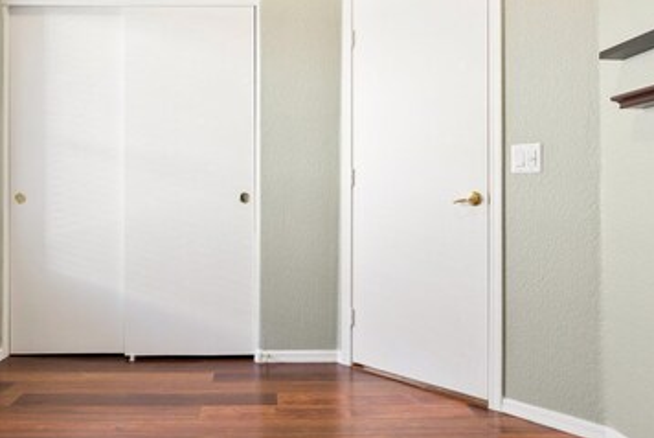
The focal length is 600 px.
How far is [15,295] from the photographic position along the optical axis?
10.9ft

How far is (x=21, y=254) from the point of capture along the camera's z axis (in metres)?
3.33

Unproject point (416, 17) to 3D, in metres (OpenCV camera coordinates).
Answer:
(0.44, -1.01, 3.00)

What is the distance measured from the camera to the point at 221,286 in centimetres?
346

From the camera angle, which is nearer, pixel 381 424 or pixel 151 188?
pixel 381 424

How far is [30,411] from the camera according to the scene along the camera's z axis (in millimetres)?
2541

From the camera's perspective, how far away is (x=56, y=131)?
332cm

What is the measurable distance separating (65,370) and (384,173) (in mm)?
2008

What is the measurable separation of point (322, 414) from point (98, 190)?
1.80 metres

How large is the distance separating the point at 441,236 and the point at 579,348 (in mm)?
745

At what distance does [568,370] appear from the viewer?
2.56m

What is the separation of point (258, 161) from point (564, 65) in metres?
1.66

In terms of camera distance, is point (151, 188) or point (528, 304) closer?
point (528, 304)

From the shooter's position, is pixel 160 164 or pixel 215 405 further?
pixel 160 164

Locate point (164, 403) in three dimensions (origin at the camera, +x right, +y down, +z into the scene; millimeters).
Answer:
(-741, 832, 2699)

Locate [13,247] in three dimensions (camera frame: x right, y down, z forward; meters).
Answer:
(-1.82, 0.17, 3.32)

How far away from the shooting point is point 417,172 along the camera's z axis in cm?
302

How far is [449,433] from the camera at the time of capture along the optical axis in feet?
8.16

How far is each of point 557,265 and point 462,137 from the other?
70 centimetres

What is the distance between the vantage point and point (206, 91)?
11.1 ft

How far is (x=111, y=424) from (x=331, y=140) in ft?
6.11
